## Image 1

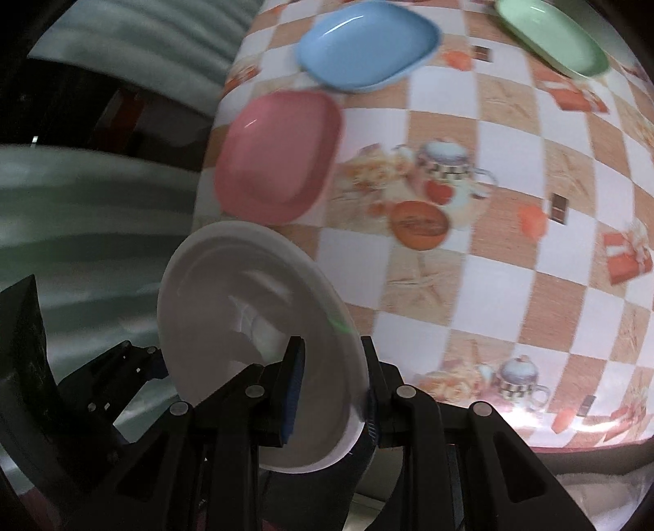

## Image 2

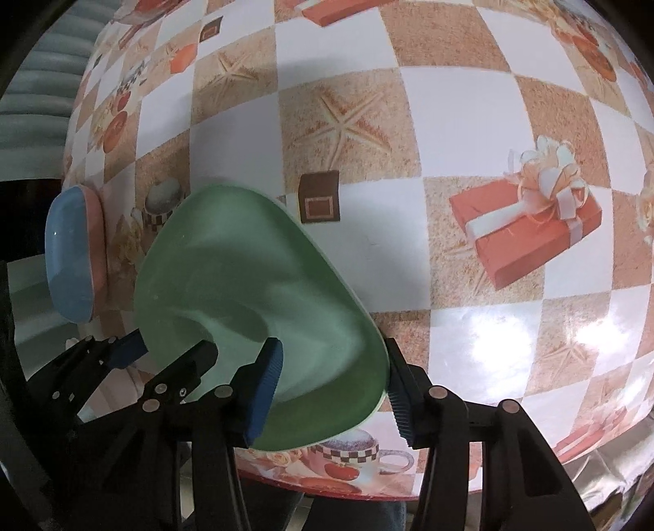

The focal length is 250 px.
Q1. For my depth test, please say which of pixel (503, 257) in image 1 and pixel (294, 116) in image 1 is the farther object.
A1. Pixel (294, 116) in image 1.

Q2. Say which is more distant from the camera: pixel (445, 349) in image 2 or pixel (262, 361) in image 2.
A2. Pixel (445, 349) in image 2.

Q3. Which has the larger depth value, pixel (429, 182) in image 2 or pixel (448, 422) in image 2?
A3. Pixel (429, 182) in image 2.

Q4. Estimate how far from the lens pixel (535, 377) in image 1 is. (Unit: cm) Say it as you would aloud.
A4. Sixteen centimetres.

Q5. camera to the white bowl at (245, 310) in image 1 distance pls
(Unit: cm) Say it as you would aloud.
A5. Sixteen centimetres.

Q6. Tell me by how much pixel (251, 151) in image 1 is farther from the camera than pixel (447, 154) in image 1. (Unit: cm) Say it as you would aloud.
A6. Seven centimetres.

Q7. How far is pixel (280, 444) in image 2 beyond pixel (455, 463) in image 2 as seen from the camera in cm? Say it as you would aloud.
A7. Seven centimetres.

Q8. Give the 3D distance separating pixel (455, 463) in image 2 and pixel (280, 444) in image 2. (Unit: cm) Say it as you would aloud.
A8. Ten centimetres.

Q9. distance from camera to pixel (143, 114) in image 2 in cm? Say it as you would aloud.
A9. Fourteen centimetres.

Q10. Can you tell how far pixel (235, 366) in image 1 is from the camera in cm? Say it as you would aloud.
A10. Sixteen centimetres.

